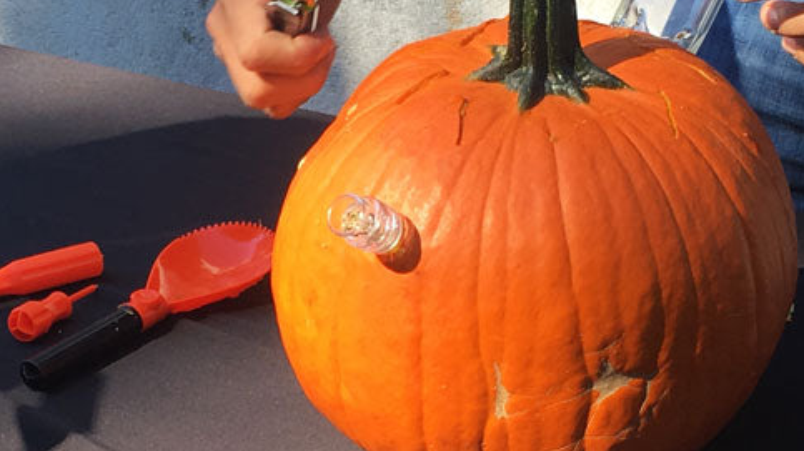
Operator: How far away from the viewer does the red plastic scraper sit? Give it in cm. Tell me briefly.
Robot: Approximately 123.8 centimeters.
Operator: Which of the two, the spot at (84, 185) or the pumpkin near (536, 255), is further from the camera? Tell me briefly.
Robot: The farther one is the spot at (84, 185).
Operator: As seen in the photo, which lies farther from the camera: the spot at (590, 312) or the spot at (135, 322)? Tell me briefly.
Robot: The spot at (135, 322) is deeper.
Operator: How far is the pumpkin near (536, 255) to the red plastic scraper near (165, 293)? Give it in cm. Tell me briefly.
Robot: Straight line: 29.6 centimeters.
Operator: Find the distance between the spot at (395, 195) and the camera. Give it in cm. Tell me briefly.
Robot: That's 105.4 centimeters.
